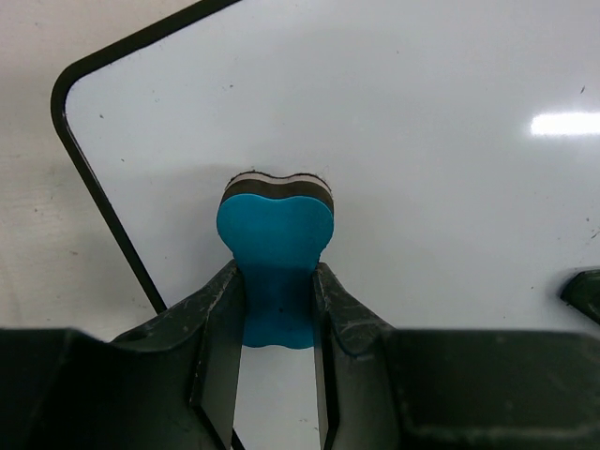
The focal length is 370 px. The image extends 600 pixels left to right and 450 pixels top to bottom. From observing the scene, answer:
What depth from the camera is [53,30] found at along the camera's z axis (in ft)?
0.782

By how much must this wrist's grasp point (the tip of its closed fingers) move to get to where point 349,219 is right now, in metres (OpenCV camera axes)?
(0.029, -0.020, 0.003)

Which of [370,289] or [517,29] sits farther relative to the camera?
[370,289]

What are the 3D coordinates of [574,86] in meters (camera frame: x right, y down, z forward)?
(0.102, -0.051, 0.132)

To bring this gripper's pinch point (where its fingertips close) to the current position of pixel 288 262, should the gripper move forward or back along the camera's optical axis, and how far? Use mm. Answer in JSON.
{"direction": "back", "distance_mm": 26}

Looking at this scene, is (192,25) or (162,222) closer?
(192,25)

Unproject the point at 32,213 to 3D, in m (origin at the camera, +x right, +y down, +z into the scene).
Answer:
(-0.161, -0.009, 0.225)

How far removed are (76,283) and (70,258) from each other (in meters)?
0.017

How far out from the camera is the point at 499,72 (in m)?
0.131

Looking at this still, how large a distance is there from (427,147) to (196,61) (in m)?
0.092

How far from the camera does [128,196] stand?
149mm

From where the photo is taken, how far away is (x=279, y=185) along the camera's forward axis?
12.2cm

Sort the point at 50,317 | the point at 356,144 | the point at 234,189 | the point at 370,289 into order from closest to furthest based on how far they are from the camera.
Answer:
1. the point at 234,189
2. the point at 356,144
3. the point at 370,289
4. the point at 50,317

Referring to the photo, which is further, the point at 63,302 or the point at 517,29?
the point at 63,302

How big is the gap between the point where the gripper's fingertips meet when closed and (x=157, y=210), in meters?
0.056

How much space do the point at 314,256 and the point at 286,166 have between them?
0.134 feet

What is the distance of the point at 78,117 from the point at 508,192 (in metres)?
0.170

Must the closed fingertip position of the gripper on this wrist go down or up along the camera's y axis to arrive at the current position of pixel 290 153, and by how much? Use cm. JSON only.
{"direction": "up", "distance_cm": 4.6}

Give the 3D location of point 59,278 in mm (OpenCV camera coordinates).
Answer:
(-147, 32, 230)

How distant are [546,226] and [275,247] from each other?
11.3 cm

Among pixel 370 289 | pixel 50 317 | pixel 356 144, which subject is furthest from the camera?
pixel 50 317

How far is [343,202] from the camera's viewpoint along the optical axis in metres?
0.150

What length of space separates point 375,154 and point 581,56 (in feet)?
0.255

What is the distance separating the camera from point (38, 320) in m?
0.223

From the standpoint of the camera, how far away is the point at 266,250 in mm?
122

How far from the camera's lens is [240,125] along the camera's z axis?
0.453 feet

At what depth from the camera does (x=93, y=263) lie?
0.241m
